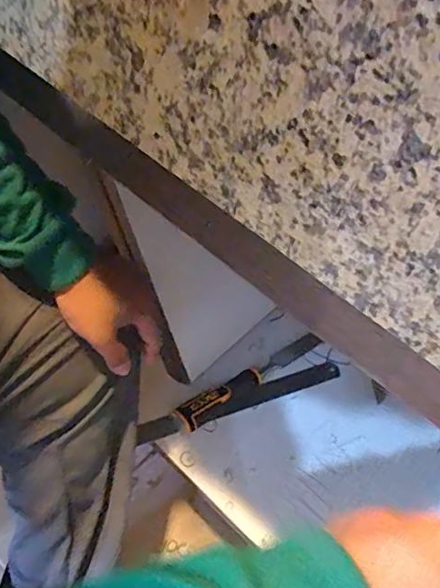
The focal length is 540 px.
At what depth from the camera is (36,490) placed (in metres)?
0.525

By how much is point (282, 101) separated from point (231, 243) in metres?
0.137

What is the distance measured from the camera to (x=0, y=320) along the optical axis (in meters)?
0.480

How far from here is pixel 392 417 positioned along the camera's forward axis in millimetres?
736

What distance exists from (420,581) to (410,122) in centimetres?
18.6

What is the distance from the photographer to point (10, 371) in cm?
47.6

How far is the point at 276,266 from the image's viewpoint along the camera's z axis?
1.021 ft

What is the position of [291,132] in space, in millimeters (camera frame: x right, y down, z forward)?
(26, -59, 201)

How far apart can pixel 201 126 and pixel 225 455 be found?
0.529 meters

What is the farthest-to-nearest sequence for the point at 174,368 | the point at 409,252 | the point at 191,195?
the point at 174,368
the point at 191,195
the point at 409,252

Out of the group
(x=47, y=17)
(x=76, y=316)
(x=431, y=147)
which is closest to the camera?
(x=431, y=147)

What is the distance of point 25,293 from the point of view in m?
0.491

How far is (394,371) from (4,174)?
0.332m

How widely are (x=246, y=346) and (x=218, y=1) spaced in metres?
0.624

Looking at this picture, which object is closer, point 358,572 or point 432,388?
point 358,572

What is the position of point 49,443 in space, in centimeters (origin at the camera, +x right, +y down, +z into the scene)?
(-17.0, 14.9, 52.1)

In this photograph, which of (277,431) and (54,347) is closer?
(54,347)

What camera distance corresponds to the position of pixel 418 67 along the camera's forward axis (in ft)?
0.511

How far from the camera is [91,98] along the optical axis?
0.280m

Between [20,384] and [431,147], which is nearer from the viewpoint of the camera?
[431,147]

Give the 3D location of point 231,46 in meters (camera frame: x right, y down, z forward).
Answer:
(0.004, -0.090, 0.198)

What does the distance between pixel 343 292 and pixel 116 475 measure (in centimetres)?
44.7

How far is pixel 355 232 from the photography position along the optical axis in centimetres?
20.7
